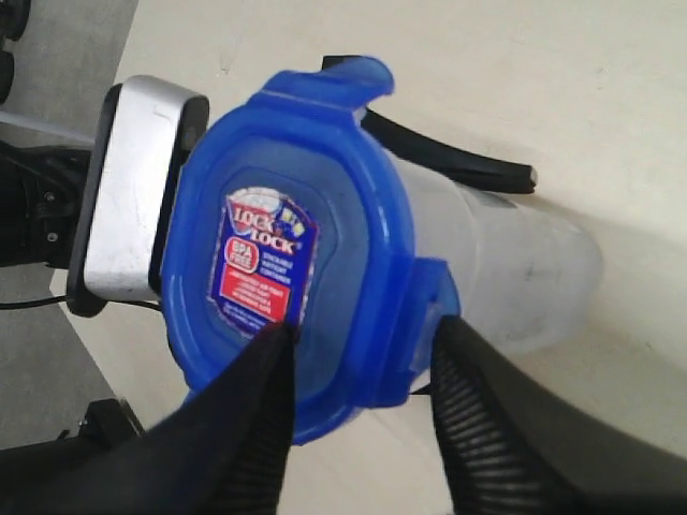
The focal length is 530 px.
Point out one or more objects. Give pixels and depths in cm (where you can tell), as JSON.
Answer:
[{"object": "lid", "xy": [291, 247], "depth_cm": 12.3}, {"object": "container", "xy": [515, 279]}]

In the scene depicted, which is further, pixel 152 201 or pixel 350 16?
pixel 350 16

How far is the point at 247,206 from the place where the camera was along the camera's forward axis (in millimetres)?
132

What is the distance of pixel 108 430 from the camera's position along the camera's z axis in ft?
1.57

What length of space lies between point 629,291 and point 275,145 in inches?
7.44

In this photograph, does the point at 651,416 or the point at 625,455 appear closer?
the point at 625,455

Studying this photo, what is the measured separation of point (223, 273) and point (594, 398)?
0.627ft

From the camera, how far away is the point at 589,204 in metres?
0.25

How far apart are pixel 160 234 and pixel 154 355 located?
1.090 feet

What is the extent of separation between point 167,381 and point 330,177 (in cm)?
39.5

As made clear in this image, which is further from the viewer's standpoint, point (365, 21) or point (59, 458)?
point (59, 458)

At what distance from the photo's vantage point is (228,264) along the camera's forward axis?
0.14m

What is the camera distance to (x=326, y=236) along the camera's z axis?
0.12 metres

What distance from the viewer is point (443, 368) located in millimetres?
107

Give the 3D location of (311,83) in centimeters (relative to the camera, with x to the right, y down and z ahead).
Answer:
(-0.7, -3.6, 12.5)

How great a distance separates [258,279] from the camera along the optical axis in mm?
131

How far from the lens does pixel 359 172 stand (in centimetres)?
11.0

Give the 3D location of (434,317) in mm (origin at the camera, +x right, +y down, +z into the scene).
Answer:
(20, 17, 114)
